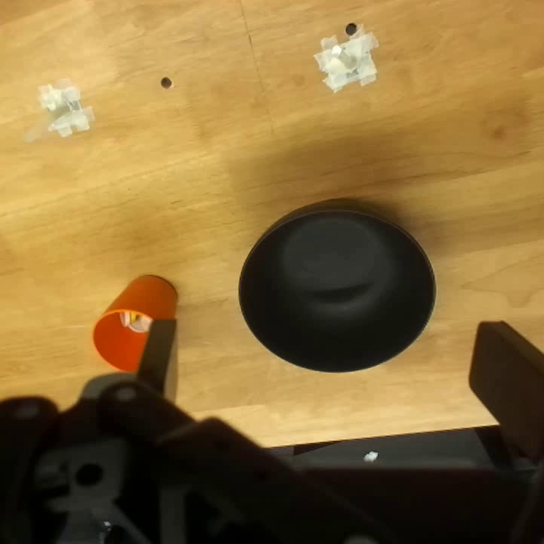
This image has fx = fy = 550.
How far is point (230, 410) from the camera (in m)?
0.667
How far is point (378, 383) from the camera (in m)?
0.613
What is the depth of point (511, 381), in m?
0.140
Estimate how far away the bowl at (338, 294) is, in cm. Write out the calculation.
Actual size ≈ 17.1 cm
Edges: (257, 241), (416, 338)
Size in pixels = √((416 − 257)² + (338 − 241)²) = 186 px
Distance = focal length × actual size / size in pixels = 550 × 17.1 / 186 = 50.6 cm
